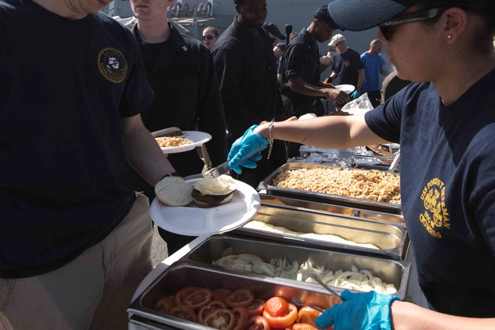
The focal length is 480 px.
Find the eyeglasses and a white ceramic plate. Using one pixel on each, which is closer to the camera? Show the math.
Eyeglasses: pixel (411, 19), depth: about 71.8 cm
White ceramic plate: pixel (208, 215), depth: about 105.1 cm
Comparison: 71.8 < 105.1
Answer: eyeglasses
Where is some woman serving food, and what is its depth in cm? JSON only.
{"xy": [473, 169], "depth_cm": 64.0}
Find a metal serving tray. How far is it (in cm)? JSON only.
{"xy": [302, 257], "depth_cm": 118.8}
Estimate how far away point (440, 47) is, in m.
0.725
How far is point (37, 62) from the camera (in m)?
0.945
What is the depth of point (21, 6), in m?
0.965
